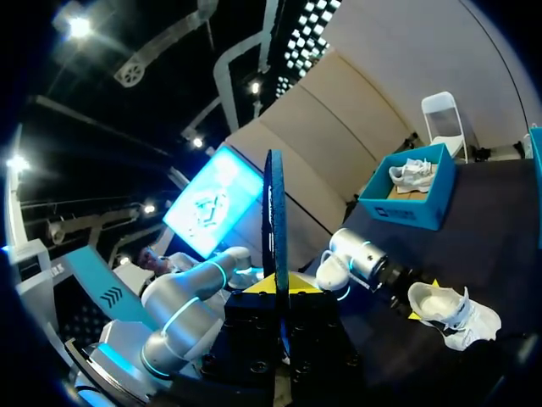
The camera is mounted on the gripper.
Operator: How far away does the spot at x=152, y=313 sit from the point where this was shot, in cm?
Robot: About 24.8 cm.
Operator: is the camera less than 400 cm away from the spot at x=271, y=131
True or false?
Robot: True.
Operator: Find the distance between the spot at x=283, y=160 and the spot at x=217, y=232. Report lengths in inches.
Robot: Straight line: 45.0 in.
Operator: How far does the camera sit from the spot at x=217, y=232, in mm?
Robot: About 1741 mm from the camera.
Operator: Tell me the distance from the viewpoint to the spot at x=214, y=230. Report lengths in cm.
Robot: It's 173.2 cm away.
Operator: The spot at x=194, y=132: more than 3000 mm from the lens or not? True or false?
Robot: True.
